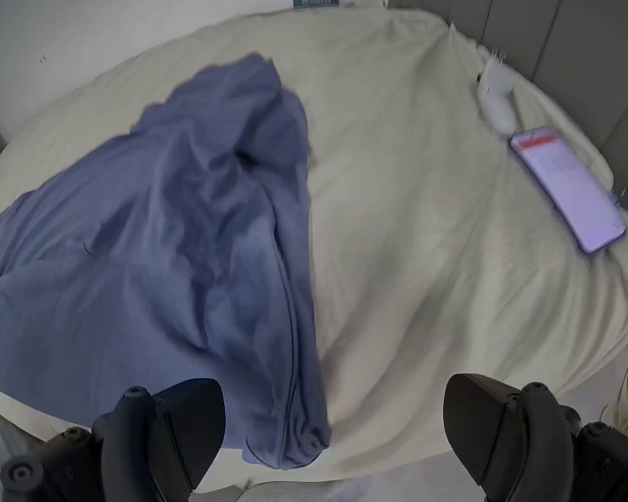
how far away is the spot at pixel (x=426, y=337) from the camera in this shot Roughly 14 centimeters from the viewpoint.
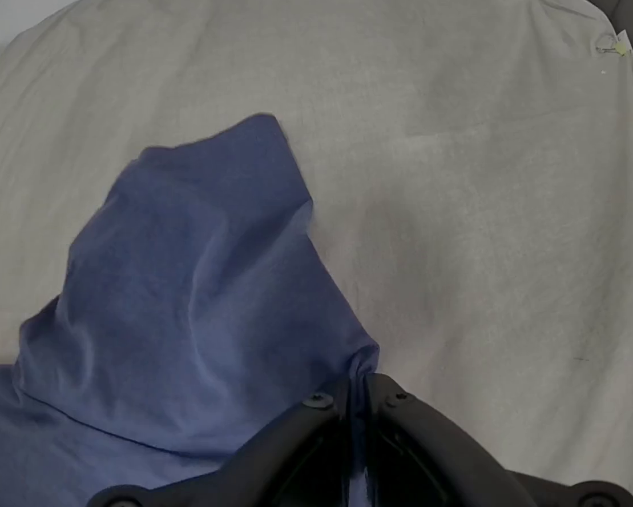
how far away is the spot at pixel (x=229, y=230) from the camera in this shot Roughly 16 centimeters from the viewpoint.
